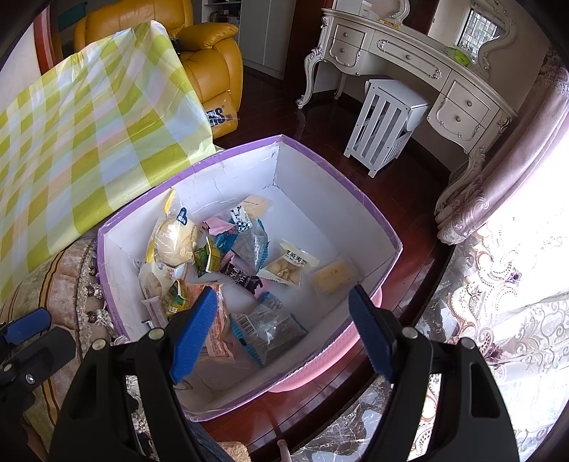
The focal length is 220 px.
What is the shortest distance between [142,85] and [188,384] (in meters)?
0.464

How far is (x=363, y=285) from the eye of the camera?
0.959 feet

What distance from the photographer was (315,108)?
4.730ft

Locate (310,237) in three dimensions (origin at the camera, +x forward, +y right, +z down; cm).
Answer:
(35.7, 4.4, 0.5)

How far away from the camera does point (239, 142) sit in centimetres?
113.9

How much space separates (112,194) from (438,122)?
1205 millimetres

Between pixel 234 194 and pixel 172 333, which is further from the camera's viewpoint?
pixel 234 194

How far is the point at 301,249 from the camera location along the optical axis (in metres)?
0.316

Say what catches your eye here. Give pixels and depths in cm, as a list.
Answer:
- yellow armchair [210,60]: 75.1 cm
- snacks [229,267]: 29.1 cm
- purple-rimmed box [356,199]: 27.8 cm

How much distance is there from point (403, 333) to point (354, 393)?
81.1 cm

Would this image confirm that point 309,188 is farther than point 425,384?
Yes

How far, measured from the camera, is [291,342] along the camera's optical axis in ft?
0.834

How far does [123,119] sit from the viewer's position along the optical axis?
0.855 feet

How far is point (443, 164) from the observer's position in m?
1.214

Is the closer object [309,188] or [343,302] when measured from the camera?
[343,302]

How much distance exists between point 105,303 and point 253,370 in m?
0.189

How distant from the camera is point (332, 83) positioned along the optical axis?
1420 millimetres

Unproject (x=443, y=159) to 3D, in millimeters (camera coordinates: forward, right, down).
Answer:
(1194, 1149, -536)
